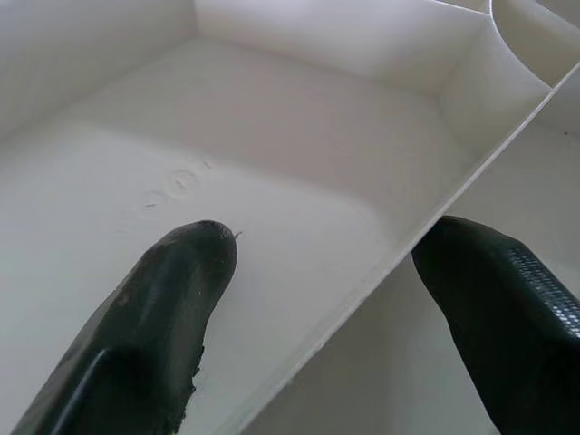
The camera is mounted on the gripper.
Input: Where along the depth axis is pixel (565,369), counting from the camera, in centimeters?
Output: 5.6 centimeters
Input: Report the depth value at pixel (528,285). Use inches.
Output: 2.5 inches
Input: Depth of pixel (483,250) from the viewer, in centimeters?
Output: 7.3 centimeters
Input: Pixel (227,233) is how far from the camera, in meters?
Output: 0.099 meters
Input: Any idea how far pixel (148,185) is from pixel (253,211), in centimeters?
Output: 4.1 centimeters
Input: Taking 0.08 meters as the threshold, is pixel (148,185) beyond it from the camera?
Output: Yep
